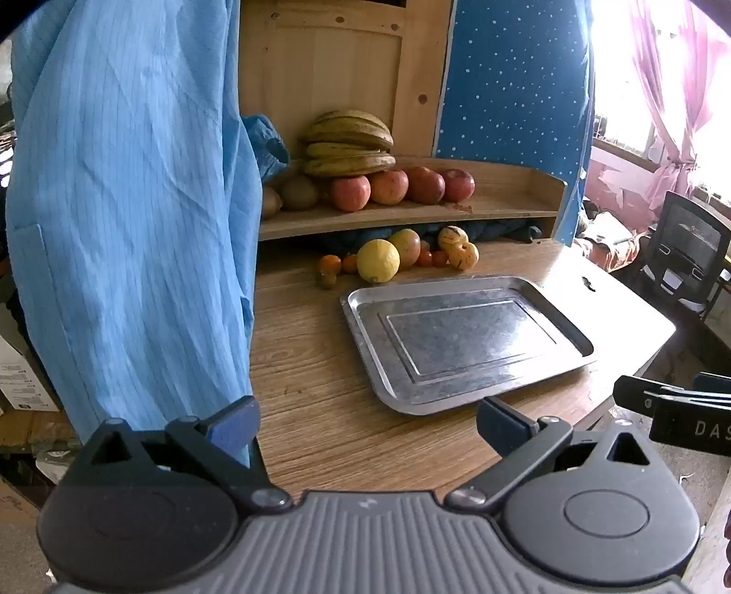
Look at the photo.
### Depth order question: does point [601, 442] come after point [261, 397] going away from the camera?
No.

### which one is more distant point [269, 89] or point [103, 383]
Point [269, 89].

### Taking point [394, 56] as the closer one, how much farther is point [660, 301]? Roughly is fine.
82 centimetres.

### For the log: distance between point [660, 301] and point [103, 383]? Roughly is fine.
197 centimetres.

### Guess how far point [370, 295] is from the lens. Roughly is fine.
42 centimetres.

